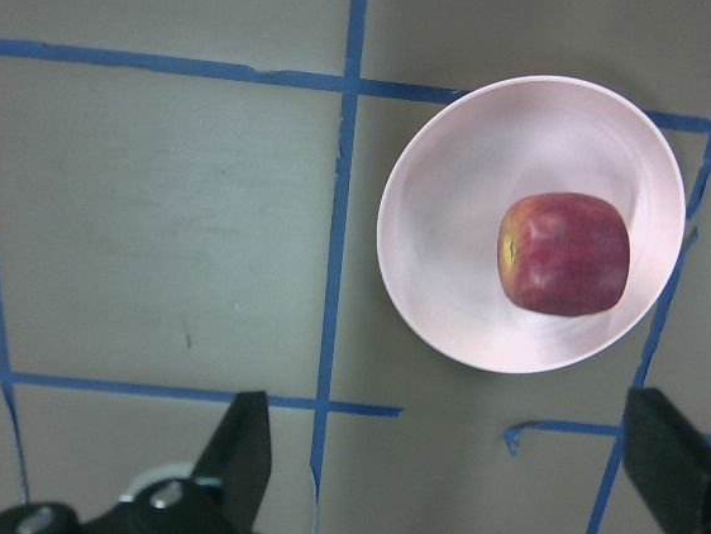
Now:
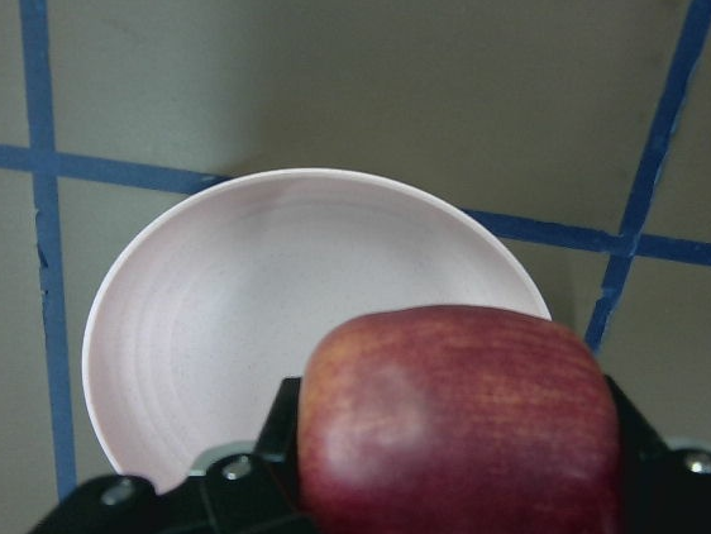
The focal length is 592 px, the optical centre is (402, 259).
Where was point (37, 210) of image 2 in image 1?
[342, 118]
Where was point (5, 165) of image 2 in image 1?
[326, 88]
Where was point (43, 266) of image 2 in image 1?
[340, 156]
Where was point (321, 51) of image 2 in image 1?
[533, 6]
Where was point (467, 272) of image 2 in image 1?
[621, 146]
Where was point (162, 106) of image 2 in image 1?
[430, 46]
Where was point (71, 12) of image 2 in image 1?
out of view
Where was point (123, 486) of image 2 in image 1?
on the gripper
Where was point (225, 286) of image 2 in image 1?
[461, 164]
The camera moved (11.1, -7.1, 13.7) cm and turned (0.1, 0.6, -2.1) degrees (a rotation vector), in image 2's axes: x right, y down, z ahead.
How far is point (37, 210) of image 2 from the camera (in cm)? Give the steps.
In image 1: (342, 118)
Lens distortion: small
Without the rotation = (342, 118) rotated by (-0.1, -0.6, 2.1) degrees = (341, 117)
Parallax in x = 341 - 37 = 304 px
Pixels from centre = 341 - 402 = -61 px
Depth = (focal length · move right - pixels from centre · move ahead) / parallax = (592 · 11.1 - (-61) · 13.7) / 304 = (6571.2 - (-835.7)) / 304 = 7406.9 / 304 = 24.4 cm
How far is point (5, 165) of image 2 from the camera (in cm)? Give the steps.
In image 1: (326, 88)
Lens distortion: small
Without the rotation = (326, 88) rotated by (-0.1, -0.6, 2.1) degrees = (326, 86)
Parallax in x = 326 - 5 = 321 px
Pixels from centre = 326 - 402 = -76 px
Depth = (focal length · move right - pixels from centre · move ahead) / parallax = (592 · 11.1 - (-76) · 13.7) / 321 = (6571.2 - (-1041.2)) / 321 = 7612.4 / 321 = 23.7 cm
